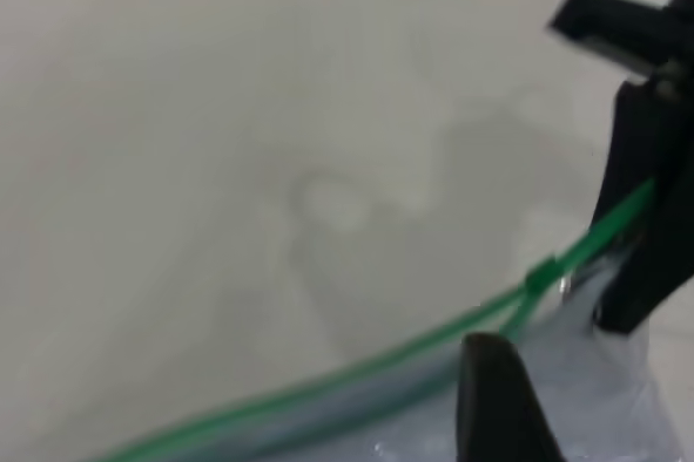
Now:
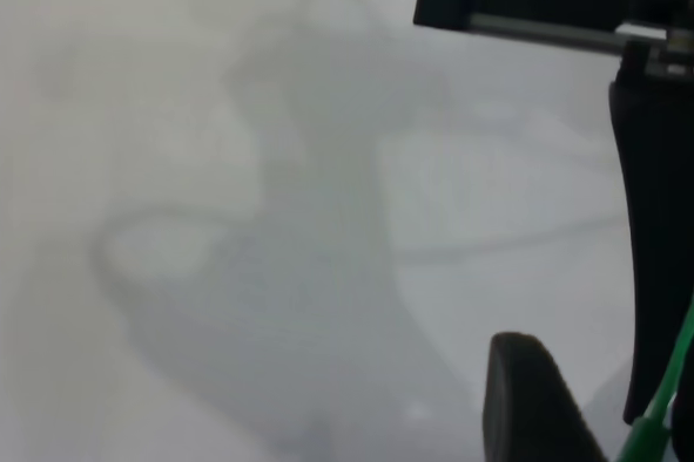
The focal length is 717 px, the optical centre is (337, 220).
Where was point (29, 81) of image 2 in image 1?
[292, 90]
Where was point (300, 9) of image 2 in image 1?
[502, 96]
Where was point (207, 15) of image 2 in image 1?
[429, 81]
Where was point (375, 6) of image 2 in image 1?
[565, 111]
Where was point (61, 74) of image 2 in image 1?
[314, 91]
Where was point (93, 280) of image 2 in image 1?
[291, 232]
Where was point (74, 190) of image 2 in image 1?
[298, 169]
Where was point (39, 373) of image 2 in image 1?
[237, 278]
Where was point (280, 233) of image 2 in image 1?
[434, 249]
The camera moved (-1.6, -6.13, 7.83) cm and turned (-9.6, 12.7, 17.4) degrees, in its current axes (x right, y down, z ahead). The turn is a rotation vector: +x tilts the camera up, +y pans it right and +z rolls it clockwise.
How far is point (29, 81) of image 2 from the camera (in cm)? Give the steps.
Same point in image 1: (292, 90)
Lens distortion: small
With the camera's turn undone = (292, 90) rotated by (9.6, -12.7, -17.4) degrees = (63, 0)
Disparity in y = 0 - 81 = -81 px
Pixels from centre = 0 - 220 = -220 px
Depth = (focal length · move down - pixels from centre · move ahead) / disparity = (717 · (-6.13) - (-220) · 7.83) / (-81) = (-4395.21 - (-1722.6)) / (-81) = -2672.61 / (-81) = 33.0 cm
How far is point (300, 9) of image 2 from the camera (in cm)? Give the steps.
Same point in image 1: (502, 96)
Lens distortion: small
With the camera's turn undone = (502, 96) rotated by (9.6, -12.7, -17.4) degrees = (282, -49)
Disparity in y = -49 - 9 = -58 px
Pixels from centre = -49 - 220 = -269 px
Depth = (focal length · move down - pixels from centre · move ahead) / disparity = (717 · (-6.13) - (-269) · 7.83) / (-58) = (-4395.21 - (-2106.27)) / (-58) = -2288.94 / (-58) = 39.5 cm
